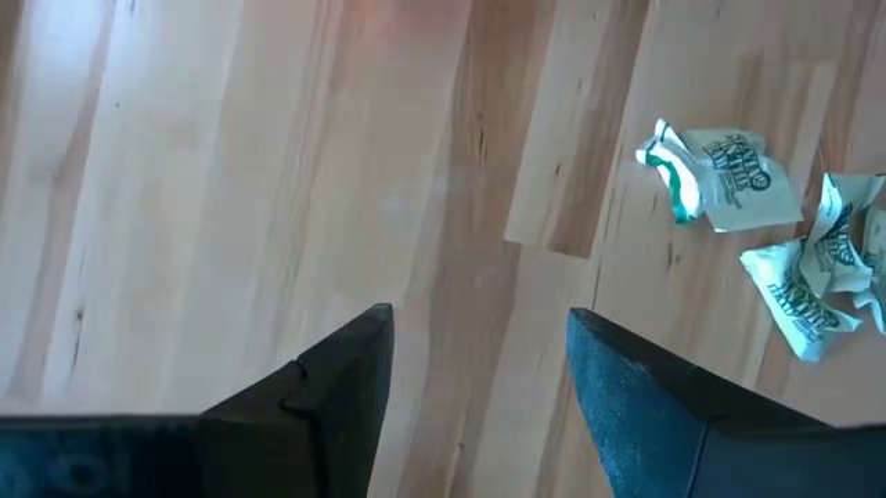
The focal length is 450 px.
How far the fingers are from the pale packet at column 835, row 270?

The distance from the fingertips to the pale packet at column 835, row 270 is 18.3cm.

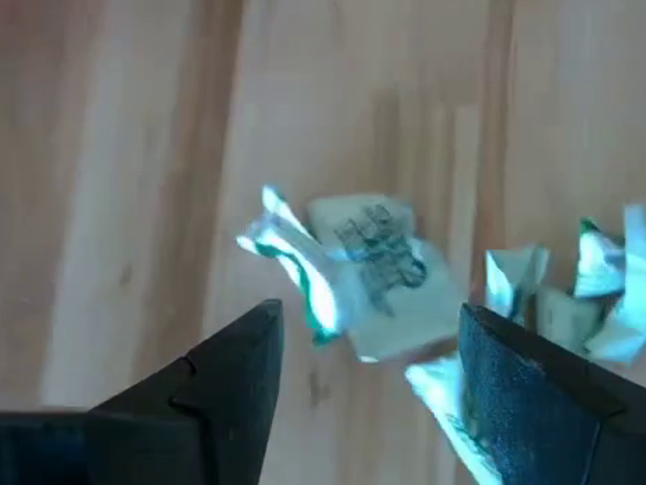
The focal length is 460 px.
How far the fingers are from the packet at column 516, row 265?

The distance from the fingertips to the packet at column 516, row 265 is 6.9cm.

